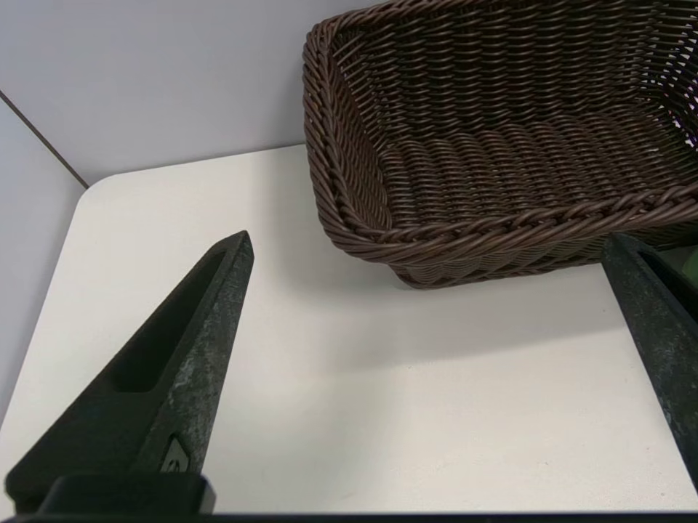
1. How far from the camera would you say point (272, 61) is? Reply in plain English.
About 0.345 m.
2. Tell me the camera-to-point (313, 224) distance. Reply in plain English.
The depth is 0.352 m.
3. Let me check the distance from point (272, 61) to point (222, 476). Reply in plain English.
Close to 0.277 m.
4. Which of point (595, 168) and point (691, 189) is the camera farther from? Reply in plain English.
Point (595, 168) is further away.
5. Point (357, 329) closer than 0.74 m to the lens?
yes
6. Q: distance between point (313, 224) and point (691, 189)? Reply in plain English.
They're about 0.237 m apart.
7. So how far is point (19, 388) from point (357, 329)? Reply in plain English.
Around 0.223 m, point to point.
